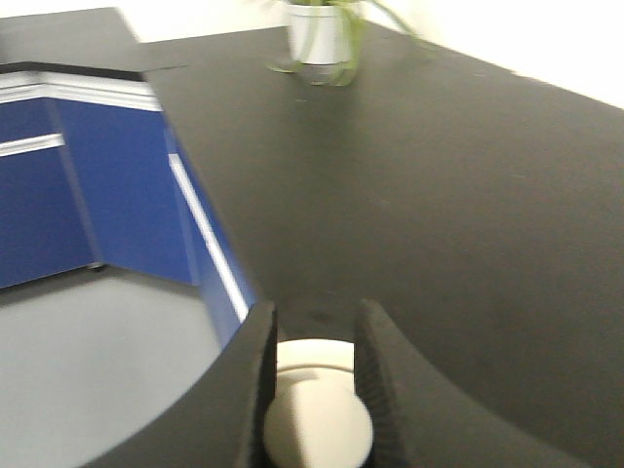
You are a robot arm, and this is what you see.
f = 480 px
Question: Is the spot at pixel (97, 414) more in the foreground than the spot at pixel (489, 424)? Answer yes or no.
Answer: no

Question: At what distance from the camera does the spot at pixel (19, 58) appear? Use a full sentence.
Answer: The spot at pixel (19, 58) sits 1231 mm from the camera.

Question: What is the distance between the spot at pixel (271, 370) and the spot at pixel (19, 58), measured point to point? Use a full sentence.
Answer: The spot at pixel (271, 370) and the spot at pixel (19, 58) sit about 1413 mm from each other.

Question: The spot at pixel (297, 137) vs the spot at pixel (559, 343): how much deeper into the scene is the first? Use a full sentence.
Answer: In this image, the spot at pixel (297, 137) is behind the spot at pixel (559, 343) by roughly 376 mm.

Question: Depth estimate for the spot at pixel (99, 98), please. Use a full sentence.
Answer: The z-distance from the camera to the spot at pixel (99, 98) is 1216 mm.

